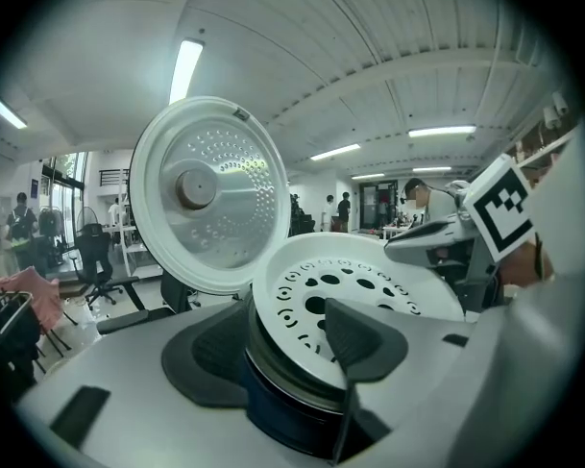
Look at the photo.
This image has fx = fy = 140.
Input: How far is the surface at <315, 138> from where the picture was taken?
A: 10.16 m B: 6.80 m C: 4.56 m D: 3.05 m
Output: D
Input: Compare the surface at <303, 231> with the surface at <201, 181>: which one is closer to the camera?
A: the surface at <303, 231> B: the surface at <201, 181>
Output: B
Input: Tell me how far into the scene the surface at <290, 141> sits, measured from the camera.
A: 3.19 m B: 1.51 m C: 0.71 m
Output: A
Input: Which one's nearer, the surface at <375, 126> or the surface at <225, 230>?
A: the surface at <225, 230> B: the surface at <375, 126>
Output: A
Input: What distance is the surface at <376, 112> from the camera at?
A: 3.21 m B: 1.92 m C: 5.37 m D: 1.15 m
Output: B
